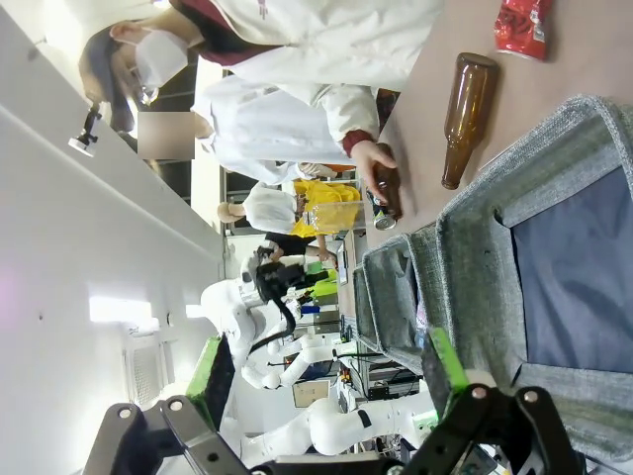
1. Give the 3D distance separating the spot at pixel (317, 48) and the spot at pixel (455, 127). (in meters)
Around 0.36 metres, point to point.
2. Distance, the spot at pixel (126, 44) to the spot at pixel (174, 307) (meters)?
~3.45 metres
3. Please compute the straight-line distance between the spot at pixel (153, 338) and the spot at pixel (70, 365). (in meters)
They're about 1.23 metres apart.
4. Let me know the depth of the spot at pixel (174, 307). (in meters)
Close to 3.61 metres.
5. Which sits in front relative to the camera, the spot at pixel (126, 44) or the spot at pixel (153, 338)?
The spot at pixel (126, 44) is nearer.
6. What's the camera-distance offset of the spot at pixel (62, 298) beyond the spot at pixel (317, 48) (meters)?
1.22 metres.
